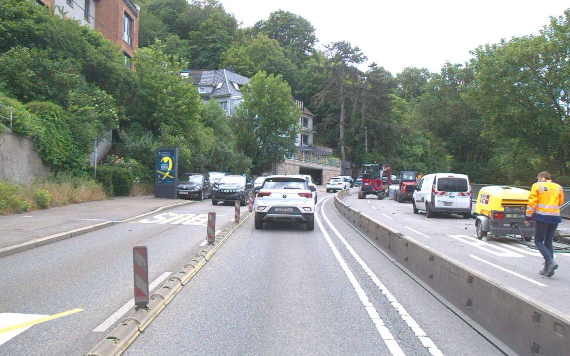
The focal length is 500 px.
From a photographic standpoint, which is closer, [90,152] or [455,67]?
[90,152]

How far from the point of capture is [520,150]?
26.8 m

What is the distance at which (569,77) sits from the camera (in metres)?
22.2

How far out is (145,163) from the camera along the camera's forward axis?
30.0 meters

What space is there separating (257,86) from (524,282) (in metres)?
51.7

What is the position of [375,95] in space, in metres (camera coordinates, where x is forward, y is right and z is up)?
(79.76, 14.45, 12.56)

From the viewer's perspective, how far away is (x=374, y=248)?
439 inches

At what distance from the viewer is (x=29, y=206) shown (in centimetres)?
1604

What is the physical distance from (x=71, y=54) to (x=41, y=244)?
64.6 ft

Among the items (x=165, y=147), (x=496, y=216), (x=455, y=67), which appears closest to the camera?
(x=496, y=216)

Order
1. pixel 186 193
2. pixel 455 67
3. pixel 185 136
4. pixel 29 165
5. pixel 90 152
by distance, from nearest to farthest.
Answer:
pixel 29 165 < pixel 90 152 < pixel 186 193 < pixel 185 136 < pixel 455 67

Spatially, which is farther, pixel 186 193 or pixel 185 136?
pixel 185 136

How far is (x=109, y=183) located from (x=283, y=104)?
34739mm

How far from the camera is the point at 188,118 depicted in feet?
111

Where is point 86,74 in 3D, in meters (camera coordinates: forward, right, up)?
(29.57, -11.72, 5.81)

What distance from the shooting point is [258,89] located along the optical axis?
5696 centimetres

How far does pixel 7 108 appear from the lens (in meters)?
19.8

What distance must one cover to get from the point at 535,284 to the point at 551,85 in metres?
23.3

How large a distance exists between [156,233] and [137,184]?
1615 cm

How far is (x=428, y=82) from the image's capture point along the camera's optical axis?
59.7 metres

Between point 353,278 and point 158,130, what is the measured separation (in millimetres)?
27616

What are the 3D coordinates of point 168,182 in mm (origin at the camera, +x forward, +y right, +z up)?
(26851, -6222, -249)

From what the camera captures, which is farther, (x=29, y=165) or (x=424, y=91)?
(x=424, y=91)
